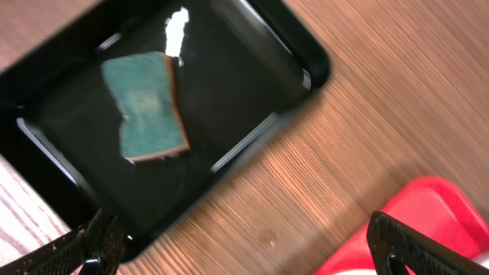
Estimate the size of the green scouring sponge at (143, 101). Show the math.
Real span ≈ 9.4 cm
Edges: (134, 55), (156, 157)
Span in pixels = √((156 - 134)² + (157 - 55)²) = 104 px
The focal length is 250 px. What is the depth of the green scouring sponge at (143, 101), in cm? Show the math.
Distance = focal length · real span / span in pixels = 250 · 9.4 / 104 = 22.6 cm
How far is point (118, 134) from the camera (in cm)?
24.7
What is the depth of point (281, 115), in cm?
26.7
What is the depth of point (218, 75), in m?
0.262
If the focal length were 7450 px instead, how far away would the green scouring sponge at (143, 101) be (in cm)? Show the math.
Distance = focal length · real span / span in pixels = 7450 · 9.4 / 104 = 673.4 cm
